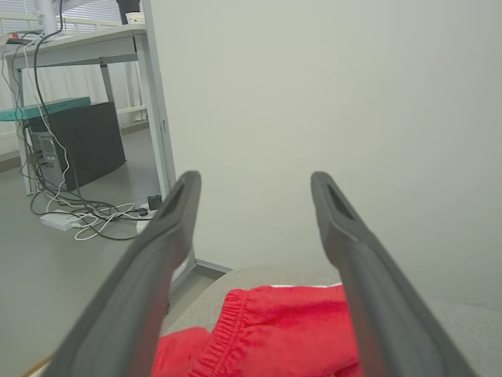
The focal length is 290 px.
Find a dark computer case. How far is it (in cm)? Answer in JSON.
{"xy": [86, 131], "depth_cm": 165.1}
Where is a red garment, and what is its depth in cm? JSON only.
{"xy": [281, 338], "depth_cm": 17.9}
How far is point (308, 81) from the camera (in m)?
0.57
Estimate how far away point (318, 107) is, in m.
0.58
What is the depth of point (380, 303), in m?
0.06
